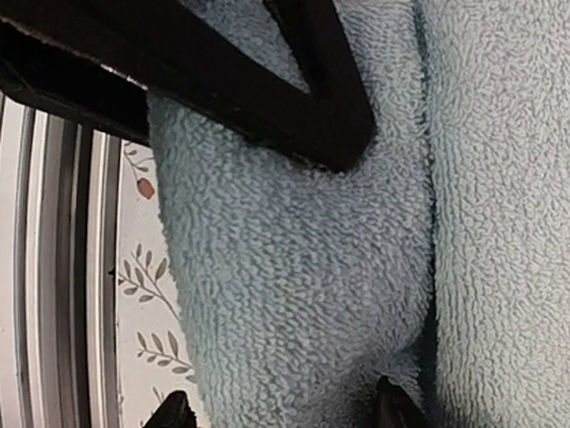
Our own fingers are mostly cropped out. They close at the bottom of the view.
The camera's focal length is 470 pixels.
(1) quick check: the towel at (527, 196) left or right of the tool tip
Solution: right
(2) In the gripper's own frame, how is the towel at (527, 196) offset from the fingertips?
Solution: 5.0 cm right / 4.6 cm up / 1.3 cm forward
